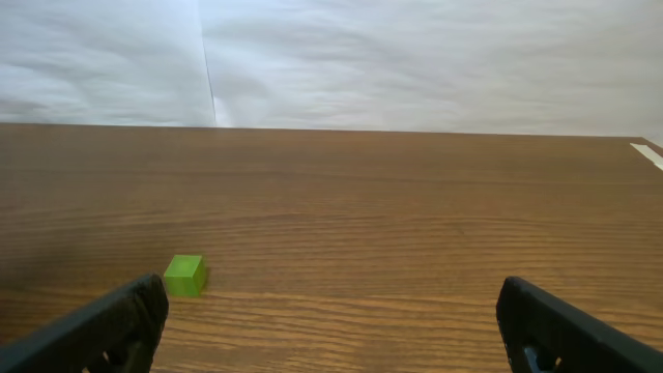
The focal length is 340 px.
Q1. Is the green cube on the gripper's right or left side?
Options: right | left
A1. left

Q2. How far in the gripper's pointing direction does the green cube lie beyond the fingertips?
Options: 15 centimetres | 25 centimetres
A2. 15 centimetres

